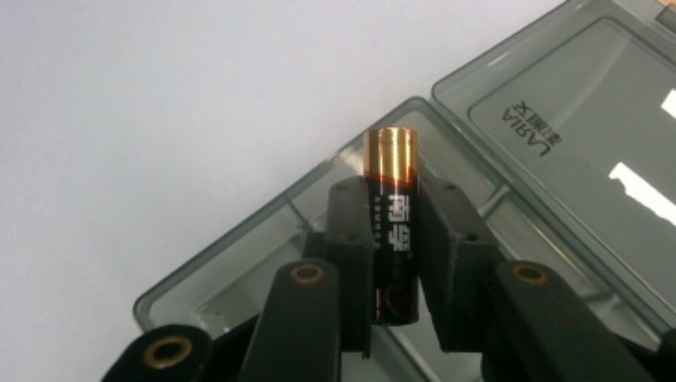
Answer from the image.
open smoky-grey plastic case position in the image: 268,250
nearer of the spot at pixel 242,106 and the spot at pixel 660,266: The spot at pixel 660,266.
